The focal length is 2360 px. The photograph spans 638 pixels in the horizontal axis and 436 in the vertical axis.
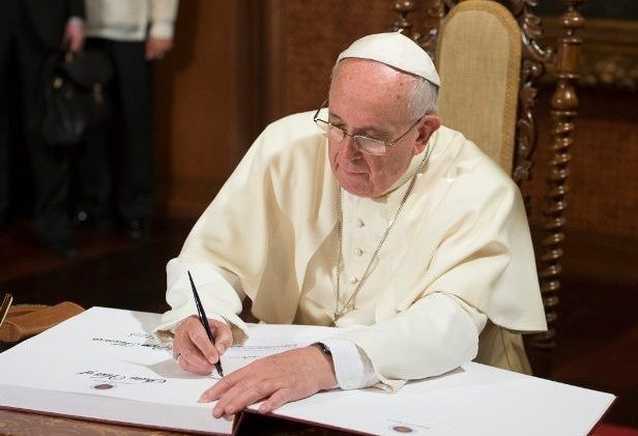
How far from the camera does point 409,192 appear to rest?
5157 mm

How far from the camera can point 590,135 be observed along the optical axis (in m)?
12.0

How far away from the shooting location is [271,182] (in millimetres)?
5265

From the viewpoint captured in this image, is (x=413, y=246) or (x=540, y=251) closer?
(x=413, y=246)

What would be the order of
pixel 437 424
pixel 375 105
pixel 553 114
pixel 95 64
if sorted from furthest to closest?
pixel 95 64 > pixel 553 114 > pixel 375 105 > pixel 437 424

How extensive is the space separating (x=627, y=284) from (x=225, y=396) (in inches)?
306

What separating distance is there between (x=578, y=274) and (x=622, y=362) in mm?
2341

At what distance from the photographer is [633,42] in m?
11.4

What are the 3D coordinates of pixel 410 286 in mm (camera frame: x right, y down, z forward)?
(192, 143, 4929)

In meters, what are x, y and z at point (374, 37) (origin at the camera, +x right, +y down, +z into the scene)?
(0.11, -0.35, 4.64)

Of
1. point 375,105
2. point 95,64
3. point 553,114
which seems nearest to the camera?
point 375,105

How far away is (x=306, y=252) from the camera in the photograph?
5216mm

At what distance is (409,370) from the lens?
4074 mm

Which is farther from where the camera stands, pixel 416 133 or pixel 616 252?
pixel 616 252

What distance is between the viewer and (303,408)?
370 cm

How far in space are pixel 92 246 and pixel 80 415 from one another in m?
8.36

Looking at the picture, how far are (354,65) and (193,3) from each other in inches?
346

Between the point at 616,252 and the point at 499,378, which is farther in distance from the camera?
the point at 616,252

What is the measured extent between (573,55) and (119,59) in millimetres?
5840

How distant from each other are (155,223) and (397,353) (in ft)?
29.8

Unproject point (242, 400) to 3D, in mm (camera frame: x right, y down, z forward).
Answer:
(-117, 279, 3613)

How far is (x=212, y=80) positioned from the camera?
13285mm

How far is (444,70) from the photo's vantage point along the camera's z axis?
6116 mm
